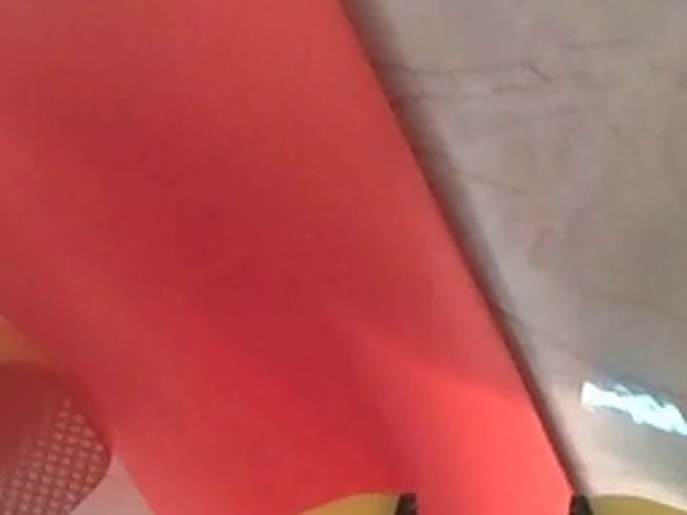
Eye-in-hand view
1. How far off is pixel (658, 132) from whoever took this picture? Measure in cm. Number only.
7.7
2. Is pixel (191, 266) more than 9cm from where the picture was taken?
Yes
3. need distance pixel (191, 266) to pixel (658, 132)
Measure in cm. Number only.
6.2
4. Calculate the distance from pixel (68, 253) to pixel (267, 419). Measure in cm. Number only.
3.3
